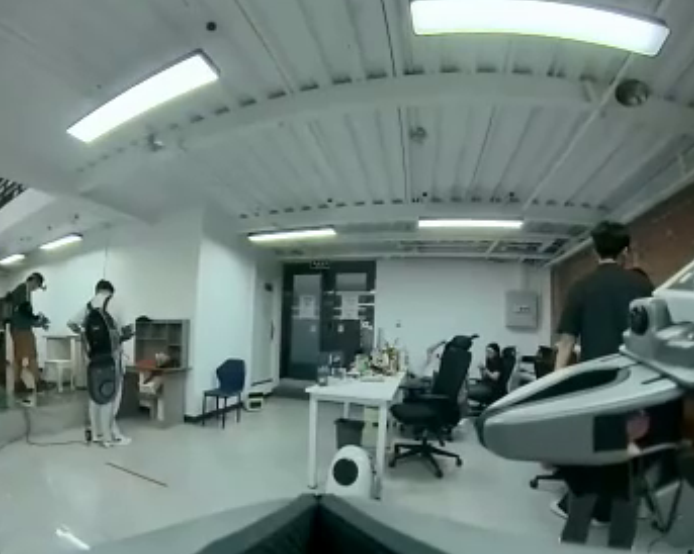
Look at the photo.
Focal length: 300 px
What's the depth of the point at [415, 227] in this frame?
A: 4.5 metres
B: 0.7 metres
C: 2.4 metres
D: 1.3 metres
A
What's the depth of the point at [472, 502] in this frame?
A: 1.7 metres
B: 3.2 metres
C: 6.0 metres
A
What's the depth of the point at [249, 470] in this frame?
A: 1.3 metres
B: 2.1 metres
B
